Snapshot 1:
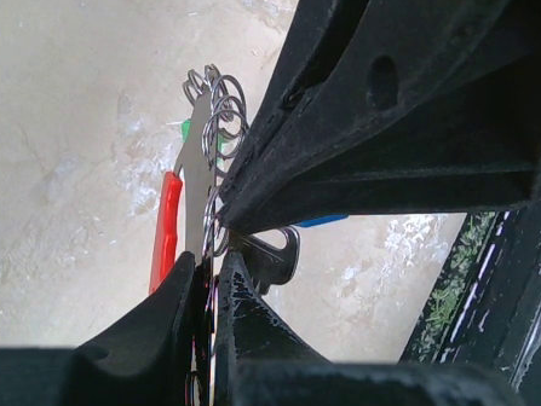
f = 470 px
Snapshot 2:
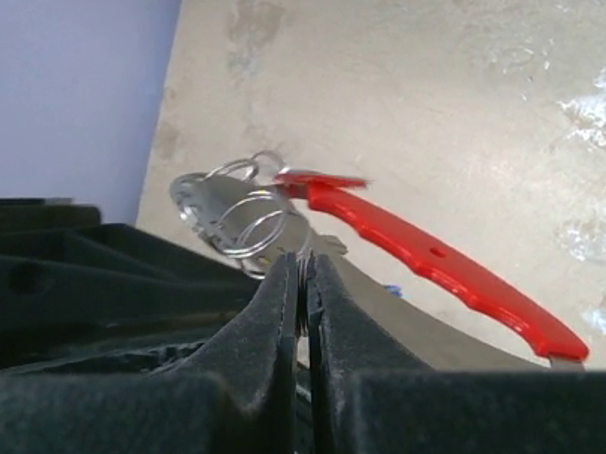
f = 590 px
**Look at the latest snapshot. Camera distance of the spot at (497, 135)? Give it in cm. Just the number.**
42

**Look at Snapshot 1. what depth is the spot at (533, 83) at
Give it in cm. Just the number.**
8

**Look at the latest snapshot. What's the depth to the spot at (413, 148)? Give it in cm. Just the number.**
47

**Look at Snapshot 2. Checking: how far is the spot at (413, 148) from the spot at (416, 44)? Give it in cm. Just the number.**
9

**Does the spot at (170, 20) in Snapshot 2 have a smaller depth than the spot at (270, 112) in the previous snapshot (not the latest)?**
No.

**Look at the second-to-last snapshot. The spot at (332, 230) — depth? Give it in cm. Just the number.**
44

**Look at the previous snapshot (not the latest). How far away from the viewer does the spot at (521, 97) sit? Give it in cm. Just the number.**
9

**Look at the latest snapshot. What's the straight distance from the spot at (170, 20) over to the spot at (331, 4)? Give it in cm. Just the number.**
27

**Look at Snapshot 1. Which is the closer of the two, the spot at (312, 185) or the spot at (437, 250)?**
spot at (312, 185)

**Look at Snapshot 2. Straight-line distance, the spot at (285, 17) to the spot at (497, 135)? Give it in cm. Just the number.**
26

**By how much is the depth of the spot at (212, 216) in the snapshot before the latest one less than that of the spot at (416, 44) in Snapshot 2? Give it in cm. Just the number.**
32

